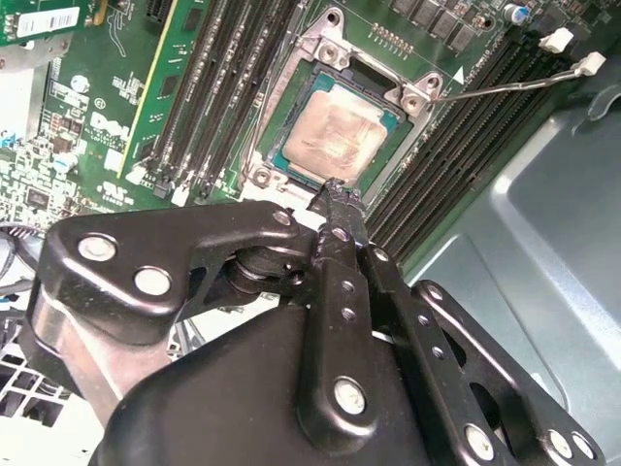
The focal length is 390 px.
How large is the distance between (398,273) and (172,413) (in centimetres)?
8.4

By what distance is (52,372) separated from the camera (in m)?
0.075

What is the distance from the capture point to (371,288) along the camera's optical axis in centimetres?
11.0

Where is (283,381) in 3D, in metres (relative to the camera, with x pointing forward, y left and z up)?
(0.067, 0.004, -0.026)

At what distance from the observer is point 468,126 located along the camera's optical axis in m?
0.193

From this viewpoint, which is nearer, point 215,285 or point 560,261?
point 215,285

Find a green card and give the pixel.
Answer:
[39, 23]

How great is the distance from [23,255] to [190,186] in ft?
0.417

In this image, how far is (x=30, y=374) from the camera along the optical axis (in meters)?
0.235

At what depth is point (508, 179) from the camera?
208 mm

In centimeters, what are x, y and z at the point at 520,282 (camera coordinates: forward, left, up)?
(17.2, -9.5, -2.3)

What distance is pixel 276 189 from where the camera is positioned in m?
0.210

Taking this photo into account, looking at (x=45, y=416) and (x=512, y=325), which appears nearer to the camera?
(x=512, y=325)

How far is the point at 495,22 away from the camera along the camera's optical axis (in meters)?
0.170

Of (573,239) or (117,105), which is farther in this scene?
(117,105)

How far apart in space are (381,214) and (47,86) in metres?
0.184

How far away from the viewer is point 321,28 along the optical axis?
0.170 m
